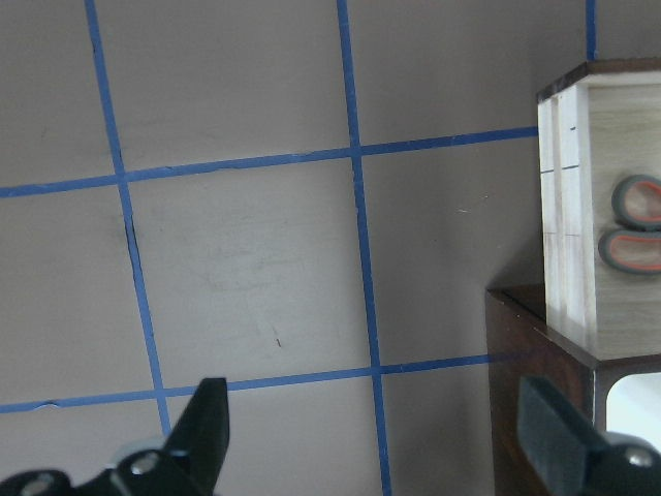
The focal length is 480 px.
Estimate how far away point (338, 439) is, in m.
0.53
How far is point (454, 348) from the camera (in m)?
0.52
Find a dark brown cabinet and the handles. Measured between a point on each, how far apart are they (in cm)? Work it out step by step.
Dark brown cabinet: at (506, 357), depth: about 47.2 cm
Handles: at (635, 221), depth: about 37.6 cm
Offset in the image plane: about 14.6 cm
Depth offset = 47.2 - 37.6 = 9.6 cm
Total distance = sqrt(offset in the image plane^2 + depth offset^2) = sqrt(14.6^2 + 9.6^2) = 17.5 cm
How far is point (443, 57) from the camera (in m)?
0.47
